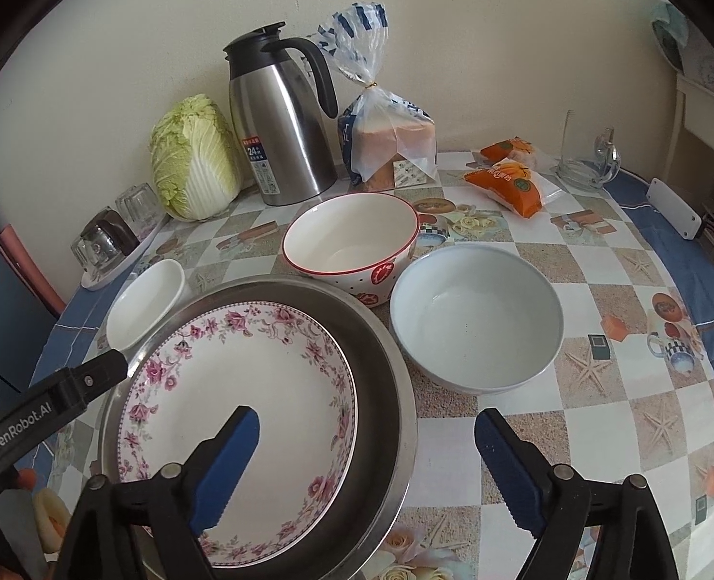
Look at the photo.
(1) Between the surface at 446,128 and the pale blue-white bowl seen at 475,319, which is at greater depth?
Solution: The more distant is the surface at 446,128.
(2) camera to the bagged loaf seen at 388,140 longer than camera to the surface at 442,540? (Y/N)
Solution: Y
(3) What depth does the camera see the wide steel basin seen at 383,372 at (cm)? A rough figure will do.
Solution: Maybe 16 centimetres.
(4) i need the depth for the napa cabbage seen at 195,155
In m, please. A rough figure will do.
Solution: Maybe 0.36 metres.
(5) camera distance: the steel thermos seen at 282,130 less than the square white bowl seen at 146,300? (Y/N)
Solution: N
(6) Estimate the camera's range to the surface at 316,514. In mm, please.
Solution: Maybe 107 millimetres.
